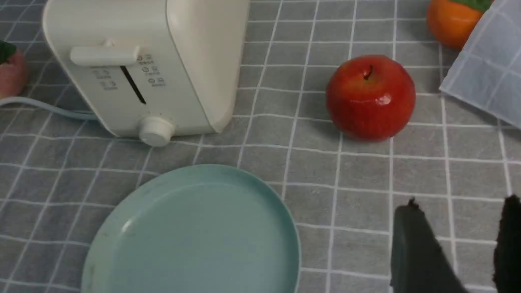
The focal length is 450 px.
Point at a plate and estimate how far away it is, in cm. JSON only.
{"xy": [195, 242], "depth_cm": 40.5}
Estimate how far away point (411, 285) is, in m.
0.08
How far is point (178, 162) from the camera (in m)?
0.47
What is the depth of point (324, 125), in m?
0.46
